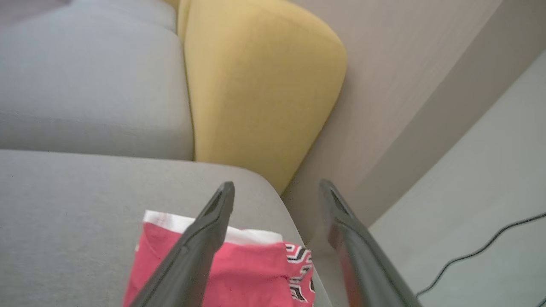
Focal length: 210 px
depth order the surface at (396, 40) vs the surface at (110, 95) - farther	the surface at (110, 95)
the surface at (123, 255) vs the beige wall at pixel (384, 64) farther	the beige wall at pixel (384, 64)
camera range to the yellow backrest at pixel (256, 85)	44cm
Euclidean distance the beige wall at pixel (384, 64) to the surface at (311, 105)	18cm
